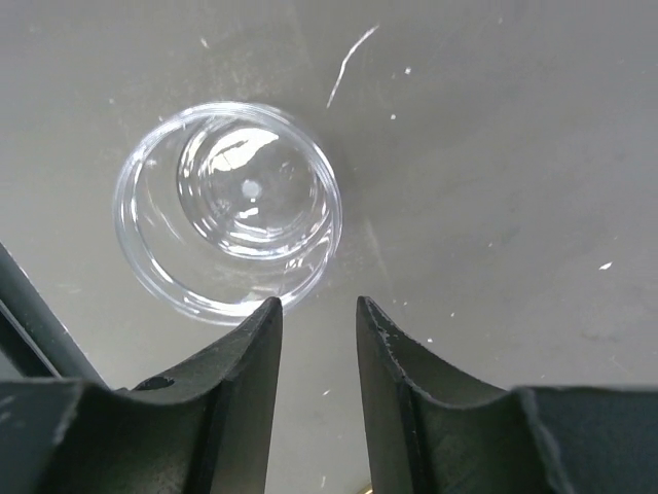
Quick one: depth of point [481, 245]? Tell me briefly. The photo places point [481, 245] at a depth of 8.6 inches.
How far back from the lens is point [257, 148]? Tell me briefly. Judging by eye, point [257, 148] is 7.7 inches from the camera.
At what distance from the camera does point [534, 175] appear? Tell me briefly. The range from the camera to point [534, 175] is 8.1 inches.
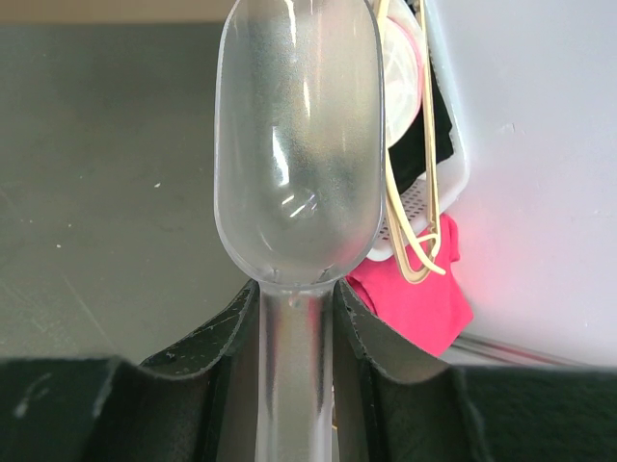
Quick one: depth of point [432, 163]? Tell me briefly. The photo places point [432, 163] at a depth of 19.3 inches.
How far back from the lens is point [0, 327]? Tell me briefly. Judging by eye, point [0, 327] is 12.4 inches from the camera.
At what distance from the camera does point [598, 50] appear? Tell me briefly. The range from the camera to point [598, 50] is 15.7 inches.
